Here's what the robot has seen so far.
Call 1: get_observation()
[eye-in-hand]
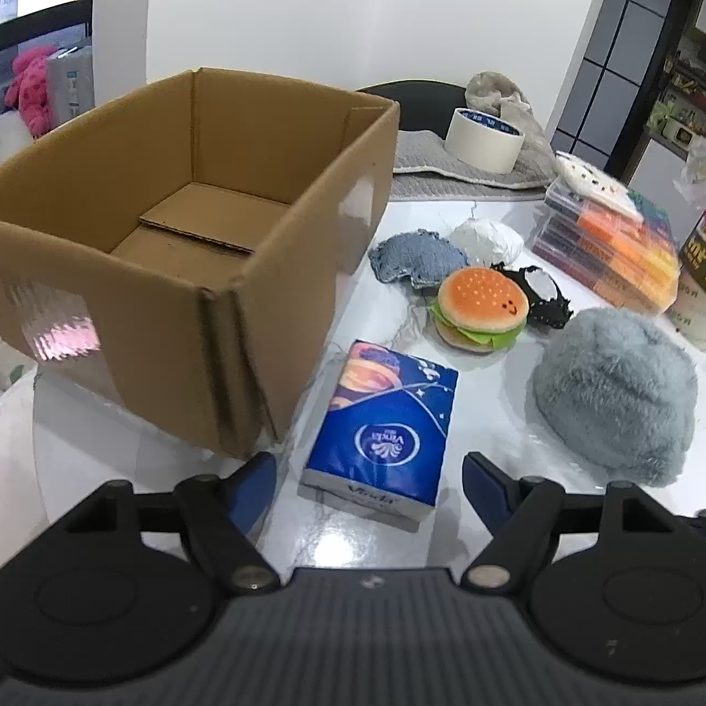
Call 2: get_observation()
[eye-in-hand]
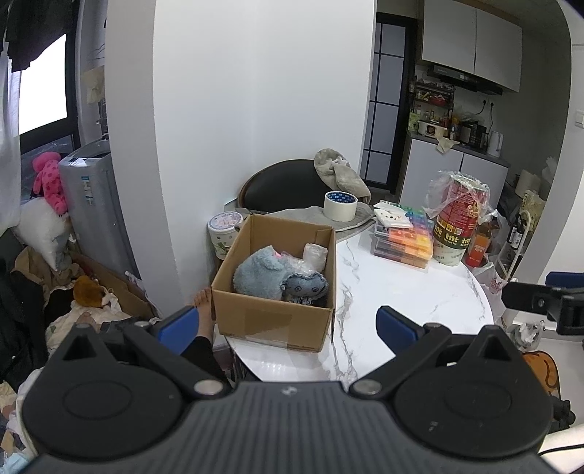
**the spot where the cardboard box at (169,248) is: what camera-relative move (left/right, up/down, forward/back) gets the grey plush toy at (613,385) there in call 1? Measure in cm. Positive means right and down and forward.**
(-23.2, -8.2, +7.2)

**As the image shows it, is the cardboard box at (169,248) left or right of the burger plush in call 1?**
left

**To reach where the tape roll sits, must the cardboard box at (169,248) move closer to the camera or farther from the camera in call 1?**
farther

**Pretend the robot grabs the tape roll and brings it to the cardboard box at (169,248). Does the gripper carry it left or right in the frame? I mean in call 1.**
left

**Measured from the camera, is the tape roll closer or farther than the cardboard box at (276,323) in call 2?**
farther

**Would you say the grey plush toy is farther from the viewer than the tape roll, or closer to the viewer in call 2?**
closer

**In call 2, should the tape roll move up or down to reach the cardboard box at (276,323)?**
down

